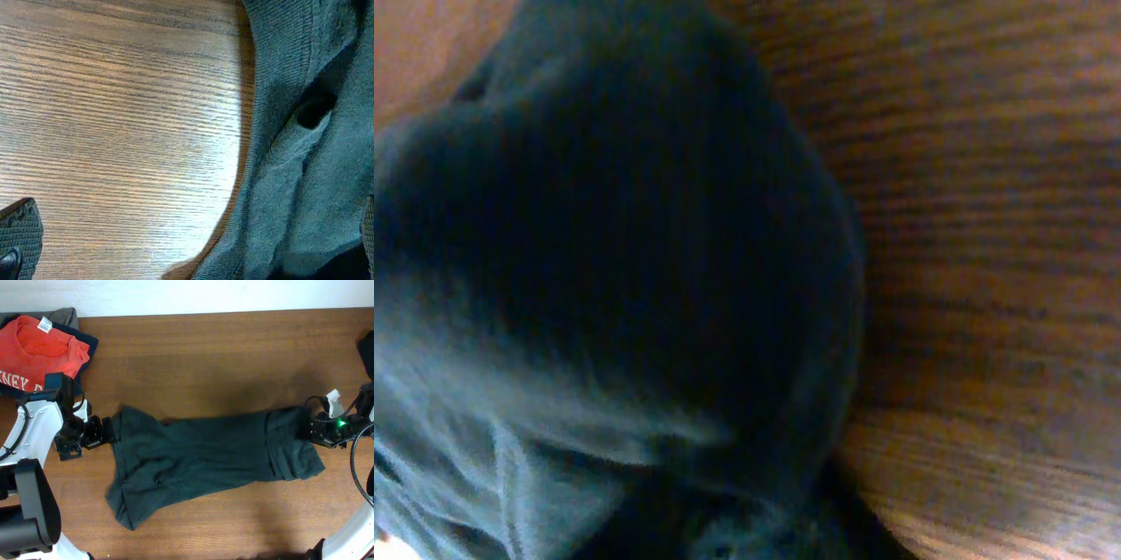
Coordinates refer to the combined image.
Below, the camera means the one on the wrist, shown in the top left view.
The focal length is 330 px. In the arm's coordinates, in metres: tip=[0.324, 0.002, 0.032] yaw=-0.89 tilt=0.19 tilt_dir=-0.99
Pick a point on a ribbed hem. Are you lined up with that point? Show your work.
Ribbed hem: pixel (285, 46)
Going straight down, the gripper lands at: (181, 131)
Offset right in the image ≈ 0.037 m
Offset up in the image ≈ 0.036 m
Image right, in the arm's axes = (cos(yaw), sin(yaw)) = (cos(-0.89), sin(-0.89)) = (0.629, -0.777)
Image up, in the arm's axes = (-sin(yaw), cos(yaw)) = (0.777, 0.629)
Move = offset right · image right + offset up · image up = 0.037 · (0.629, -0.777) + 0.036 · (0.777, 0.629) = (0.051, -0.006) m
Target = tip + move = (0.324, 0.002) + (0.051, -0.006) = (0.375, -0.004) m
Length of the move = √(0.051² + (-0.006)²) = 0.051 m
Lined up (within 0.02 m)? 0.051 ≥ 0.02, so no
